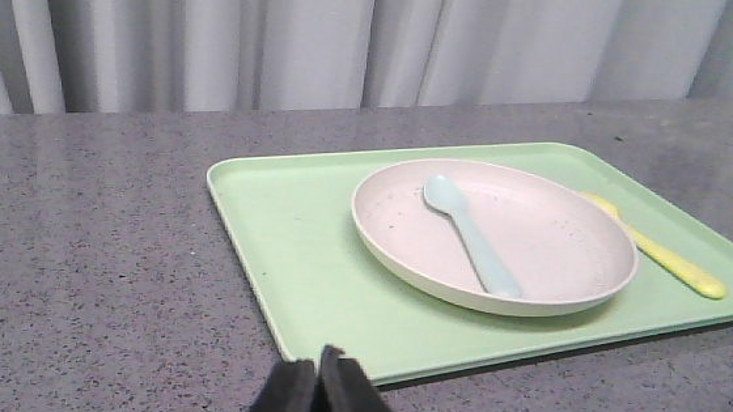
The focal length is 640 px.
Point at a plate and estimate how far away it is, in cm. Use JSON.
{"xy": [571, 257], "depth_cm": 46.7}
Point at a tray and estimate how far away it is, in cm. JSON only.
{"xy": [323, 292], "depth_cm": 41.2}
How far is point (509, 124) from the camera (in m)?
0.71
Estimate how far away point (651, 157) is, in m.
0.67
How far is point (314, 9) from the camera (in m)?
0.64
